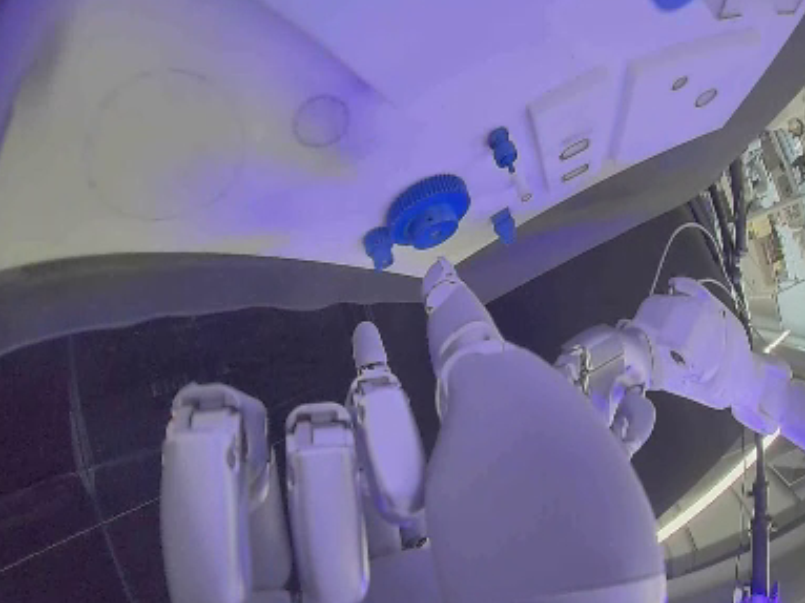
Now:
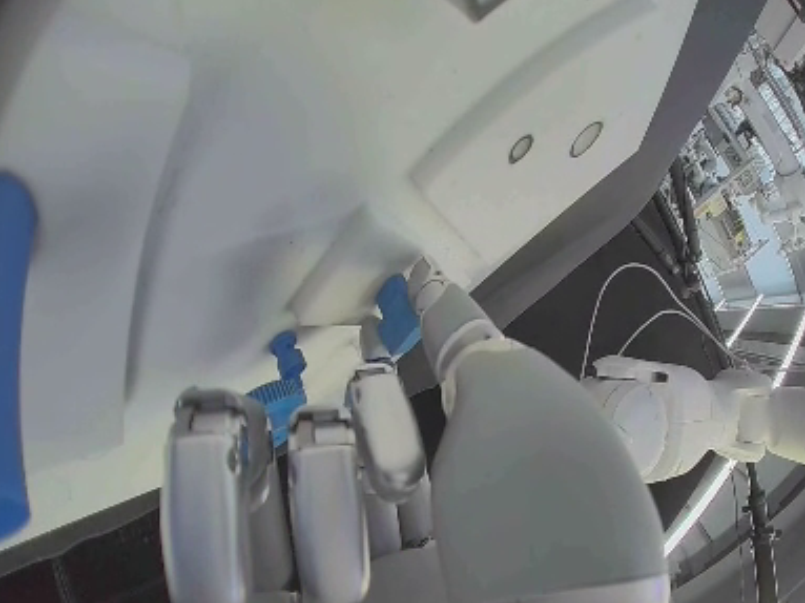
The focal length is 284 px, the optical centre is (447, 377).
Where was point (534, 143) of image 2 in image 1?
[686, 82]
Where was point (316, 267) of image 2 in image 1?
[563, 81]
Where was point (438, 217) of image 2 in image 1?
[620, 99]
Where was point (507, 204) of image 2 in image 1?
[652, 116]
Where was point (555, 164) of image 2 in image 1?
[685, 104]
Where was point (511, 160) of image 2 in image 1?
[673, 85]
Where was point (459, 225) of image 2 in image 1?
[630, 111]
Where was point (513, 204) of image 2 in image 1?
[653, 119]
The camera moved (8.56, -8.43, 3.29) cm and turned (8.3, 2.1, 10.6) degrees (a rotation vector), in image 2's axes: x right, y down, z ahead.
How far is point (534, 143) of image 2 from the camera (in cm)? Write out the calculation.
In image 1: (686, 82)
Lens distortion: too large to triangulate
Depth by eye ~ 10.2 cm
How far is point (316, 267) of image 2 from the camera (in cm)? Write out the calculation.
In image 1: (563, 81)
Lens distortion: too large to triangulate
Depth by eye ~ 10.0 cm
